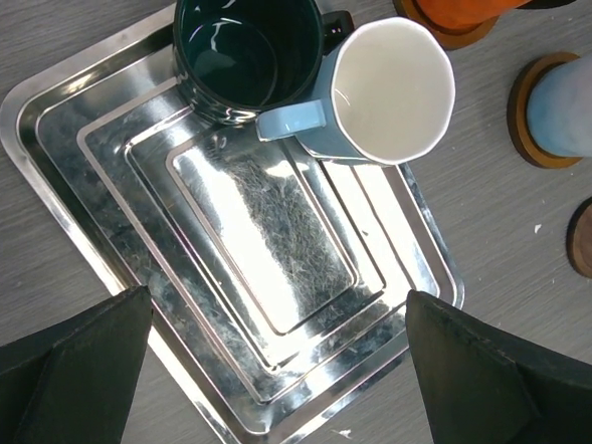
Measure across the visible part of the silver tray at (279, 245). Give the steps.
Real size ~ 34.9 cm
Edges: (115, 35), (371, 383)
Size in the image = sqrt((371 - 115)**2 + (383 - 35)**2) = 432 px
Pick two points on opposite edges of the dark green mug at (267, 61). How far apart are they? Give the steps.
Real size ~ 8.5 cm
Edges: (176, 61), (320, 61)
Size in the image = 320 - 176 = 144 px
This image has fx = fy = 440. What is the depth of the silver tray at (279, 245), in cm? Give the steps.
Distance from the camera = focal length * real size / size in the image = 440 * 34.9 / 432 = 35.5 cm
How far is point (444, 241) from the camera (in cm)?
40.4
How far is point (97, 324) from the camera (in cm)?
10.7
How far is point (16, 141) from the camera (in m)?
0.289
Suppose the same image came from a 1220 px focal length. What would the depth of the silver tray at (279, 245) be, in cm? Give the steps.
Distance from the camera = focal length * real size / size in the image = 1220 * 34.9 / 432 = 98.6 cm
